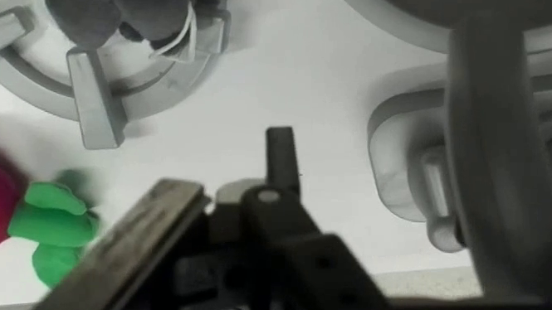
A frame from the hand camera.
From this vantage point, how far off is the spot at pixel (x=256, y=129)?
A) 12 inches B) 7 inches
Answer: A
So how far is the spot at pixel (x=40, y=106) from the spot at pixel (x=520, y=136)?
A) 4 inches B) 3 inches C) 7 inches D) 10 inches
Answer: D
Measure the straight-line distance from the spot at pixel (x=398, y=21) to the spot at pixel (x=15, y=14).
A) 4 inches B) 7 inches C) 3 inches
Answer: B
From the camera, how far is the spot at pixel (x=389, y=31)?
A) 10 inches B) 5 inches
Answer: A
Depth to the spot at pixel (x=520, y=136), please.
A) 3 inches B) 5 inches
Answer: B
